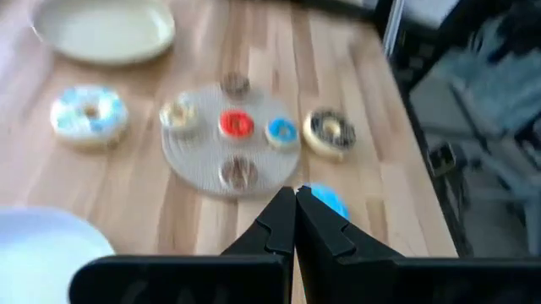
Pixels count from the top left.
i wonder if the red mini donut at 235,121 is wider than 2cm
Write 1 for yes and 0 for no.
1
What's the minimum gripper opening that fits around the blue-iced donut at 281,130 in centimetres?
4.8cm
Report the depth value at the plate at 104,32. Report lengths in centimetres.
44.6cm
